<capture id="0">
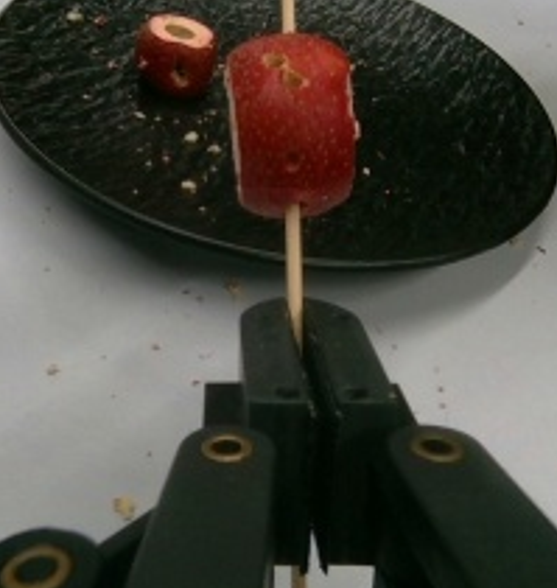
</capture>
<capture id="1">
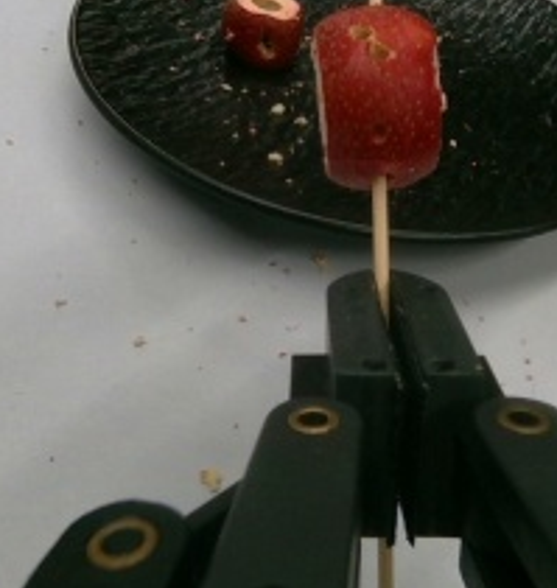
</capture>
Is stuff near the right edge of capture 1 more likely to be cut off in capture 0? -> no
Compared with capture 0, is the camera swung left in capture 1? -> yes
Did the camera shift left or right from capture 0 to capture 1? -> left
